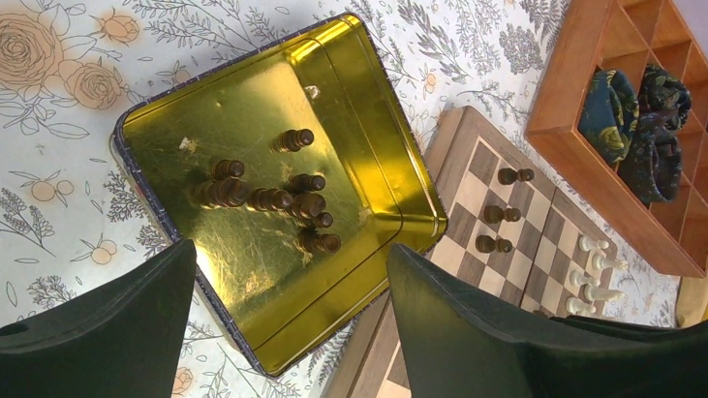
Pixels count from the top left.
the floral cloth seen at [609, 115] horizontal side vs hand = right
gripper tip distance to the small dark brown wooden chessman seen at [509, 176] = 28.9 cm
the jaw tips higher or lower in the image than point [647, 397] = higher
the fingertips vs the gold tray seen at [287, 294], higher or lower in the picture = higher
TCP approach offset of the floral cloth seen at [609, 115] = 22.3 cm
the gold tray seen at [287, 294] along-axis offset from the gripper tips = 5.4 cm
